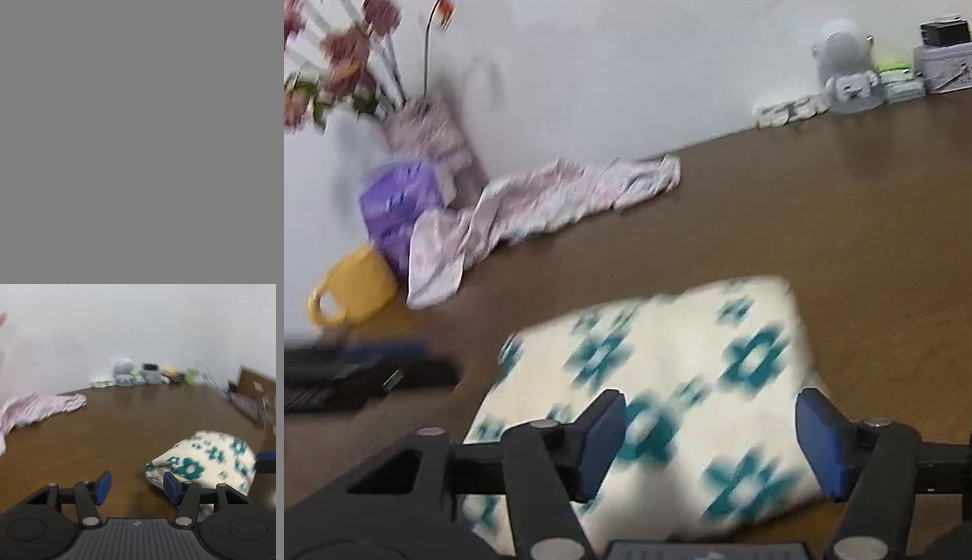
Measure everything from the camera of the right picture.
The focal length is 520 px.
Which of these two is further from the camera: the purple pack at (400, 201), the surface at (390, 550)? purple pack at (400, 201)
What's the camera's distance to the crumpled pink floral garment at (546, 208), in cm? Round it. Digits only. 65
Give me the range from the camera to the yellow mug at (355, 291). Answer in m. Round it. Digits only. 0.66
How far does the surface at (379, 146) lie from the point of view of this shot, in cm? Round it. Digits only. 96
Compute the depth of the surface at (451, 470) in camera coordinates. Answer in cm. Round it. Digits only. 8
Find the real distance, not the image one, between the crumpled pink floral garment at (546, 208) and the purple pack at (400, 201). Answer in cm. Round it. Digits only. 25
